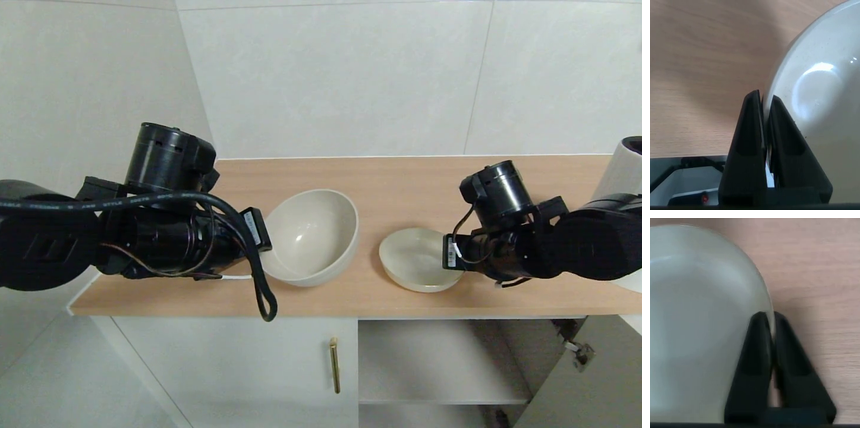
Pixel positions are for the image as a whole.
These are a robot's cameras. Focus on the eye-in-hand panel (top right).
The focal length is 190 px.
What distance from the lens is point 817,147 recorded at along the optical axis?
164 mm

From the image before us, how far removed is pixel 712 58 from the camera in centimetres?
17.3

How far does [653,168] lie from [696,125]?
82.5 centimetres

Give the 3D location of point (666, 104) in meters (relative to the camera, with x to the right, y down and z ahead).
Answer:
(-0.070, -0.001, 0.149)

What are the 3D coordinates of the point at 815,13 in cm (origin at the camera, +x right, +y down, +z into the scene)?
(8.0, -12.1, 25.5)

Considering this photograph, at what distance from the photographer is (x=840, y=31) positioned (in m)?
0.13

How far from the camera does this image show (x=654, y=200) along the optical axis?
2.395ft

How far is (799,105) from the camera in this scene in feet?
0.51

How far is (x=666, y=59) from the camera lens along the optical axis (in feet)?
0.50

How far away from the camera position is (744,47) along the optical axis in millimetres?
191

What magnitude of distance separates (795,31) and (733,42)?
3.48 inches

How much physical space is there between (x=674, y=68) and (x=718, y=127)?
2.46 inches

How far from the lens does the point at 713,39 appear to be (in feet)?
0.57

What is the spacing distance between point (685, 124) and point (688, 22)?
0.290ft

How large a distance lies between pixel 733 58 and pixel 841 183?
14.4 cm

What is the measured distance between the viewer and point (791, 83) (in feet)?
0.48

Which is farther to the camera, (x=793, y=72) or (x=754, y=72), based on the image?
(x=754, y=72)

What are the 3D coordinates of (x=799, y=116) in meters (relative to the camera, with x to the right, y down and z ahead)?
(0.037, 0.010, 0.157)

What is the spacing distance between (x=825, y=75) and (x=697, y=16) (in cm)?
12.3
